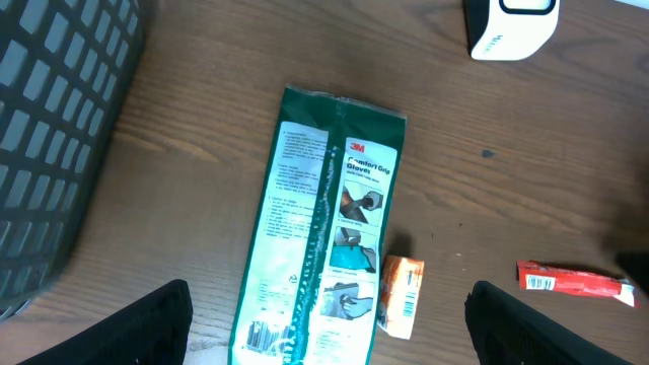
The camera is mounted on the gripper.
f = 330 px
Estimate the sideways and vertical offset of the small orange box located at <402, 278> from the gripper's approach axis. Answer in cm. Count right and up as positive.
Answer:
(7.4, -15.2)
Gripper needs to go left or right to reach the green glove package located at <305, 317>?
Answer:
left
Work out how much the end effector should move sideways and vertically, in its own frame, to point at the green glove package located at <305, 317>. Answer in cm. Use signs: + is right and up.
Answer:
(-2.0, -17.9)
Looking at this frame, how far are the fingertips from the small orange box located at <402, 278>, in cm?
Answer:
24.4
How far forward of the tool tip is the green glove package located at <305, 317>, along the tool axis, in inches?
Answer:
6.0
